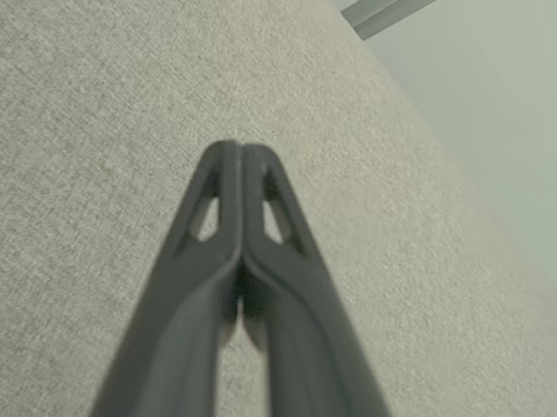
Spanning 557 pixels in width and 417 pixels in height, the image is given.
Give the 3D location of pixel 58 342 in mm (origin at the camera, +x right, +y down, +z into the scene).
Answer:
(-61, 37, 171)

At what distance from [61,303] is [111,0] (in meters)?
0.120

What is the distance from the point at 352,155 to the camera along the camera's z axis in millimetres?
343

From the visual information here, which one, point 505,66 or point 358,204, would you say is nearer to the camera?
point 358,204

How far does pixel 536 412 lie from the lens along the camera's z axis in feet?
1.398

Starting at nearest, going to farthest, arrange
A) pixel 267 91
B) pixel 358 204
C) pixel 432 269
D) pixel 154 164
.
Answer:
pixel 154 164, pixel 267 91, pixel 358 204, pixel 432 269

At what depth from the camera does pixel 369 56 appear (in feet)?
1.477

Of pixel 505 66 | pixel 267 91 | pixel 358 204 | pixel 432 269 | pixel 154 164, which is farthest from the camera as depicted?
pixel 505 66

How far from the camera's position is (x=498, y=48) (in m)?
0.821

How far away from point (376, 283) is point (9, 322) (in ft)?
0.625

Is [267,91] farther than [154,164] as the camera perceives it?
Yes

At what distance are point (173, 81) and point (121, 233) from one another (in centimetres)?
7.3

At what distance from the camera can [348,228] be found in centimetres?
31.0

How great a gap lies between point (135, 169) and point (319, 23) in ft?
0.733

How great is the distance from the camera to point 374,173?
14.14 inches

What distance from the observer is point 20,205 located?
0.172m

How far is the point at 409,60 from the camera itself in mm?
843

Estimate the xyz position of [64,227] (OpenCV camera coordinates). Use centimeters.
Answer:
(-6.4, 0.6, 18.1)

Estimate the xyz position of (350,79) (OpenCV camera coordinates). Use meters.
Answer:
(0.046, -0.083, 0.393)

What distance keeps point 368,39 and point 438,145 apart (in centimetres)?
37.5

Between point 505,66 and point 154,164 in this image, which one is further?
point 505,66

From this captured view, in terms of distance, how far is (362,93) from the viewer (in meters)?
0.395

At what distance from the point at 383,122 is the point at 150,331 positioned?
0.353 m
